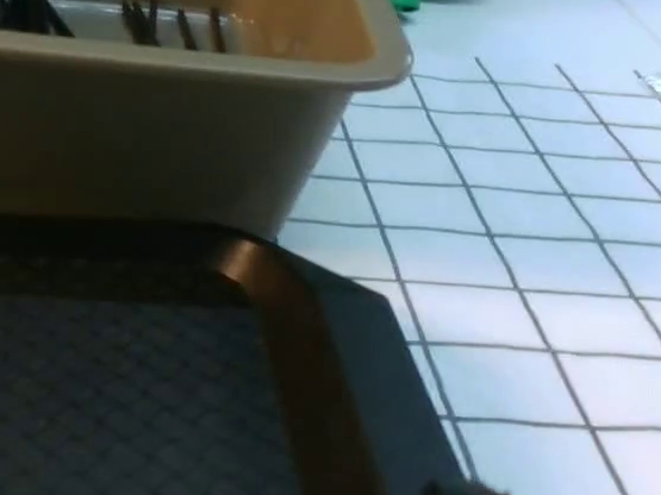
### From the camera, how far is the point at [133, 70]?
That's 0.353 metres.

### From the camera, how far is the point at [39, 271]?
That's 0.383 metres.

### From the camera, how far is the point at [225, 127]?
That's 0.384 metres.

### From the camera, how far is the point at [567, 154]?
That's 0.553 metres.

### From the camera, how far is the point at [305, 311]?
That's 0.366 metres.

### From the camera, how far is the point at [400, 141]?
That's 0.536 metres.

